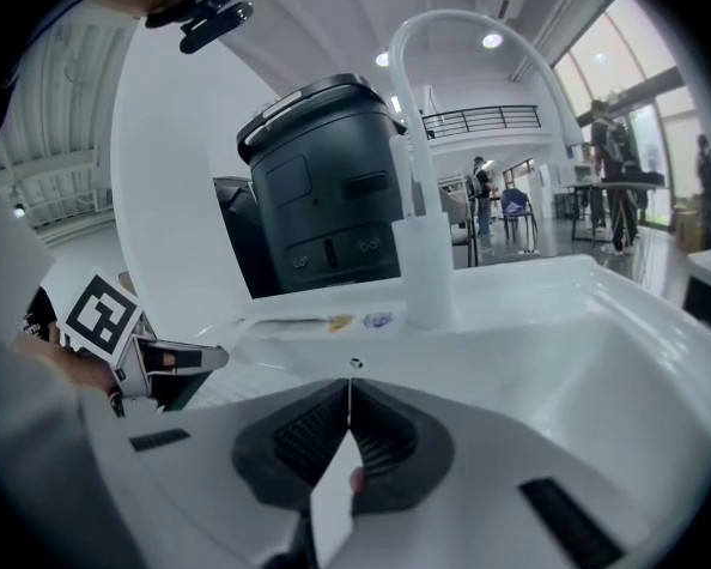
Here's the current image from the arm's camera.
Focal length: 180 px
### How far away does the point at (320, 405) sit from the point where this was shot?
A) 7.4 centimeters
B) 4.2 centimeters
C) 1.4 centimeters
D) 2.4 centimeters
A

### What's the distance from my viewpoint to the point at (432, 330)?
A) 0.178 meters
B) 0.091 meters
A

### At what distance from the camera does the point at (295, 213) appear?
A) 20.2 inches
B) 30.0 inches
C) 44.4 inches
A

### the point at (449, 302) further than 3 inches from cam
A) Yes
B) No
A

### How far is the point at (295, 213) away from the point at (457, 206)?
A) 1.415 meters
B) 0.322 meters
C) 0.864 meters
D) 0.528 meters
C

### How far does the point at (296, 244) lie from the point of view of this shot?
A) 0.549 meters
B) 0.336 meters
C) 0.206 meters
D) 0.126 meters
A

